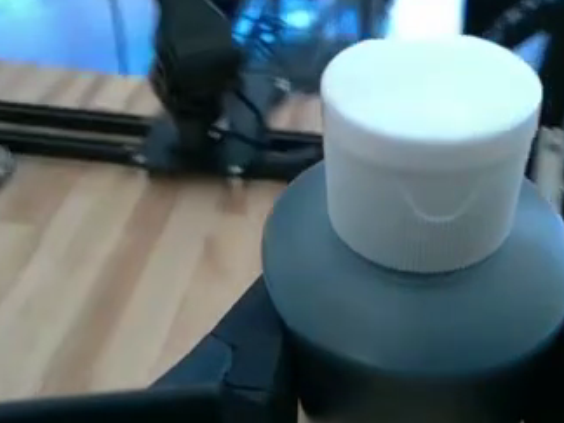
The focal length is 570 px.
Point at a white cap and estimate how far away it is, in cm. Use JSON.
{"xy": [430, 98], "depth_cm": 6.9}
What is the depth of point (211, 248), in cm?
56.3
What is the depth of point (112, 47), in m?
2.62
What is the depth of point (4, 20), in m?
2.75
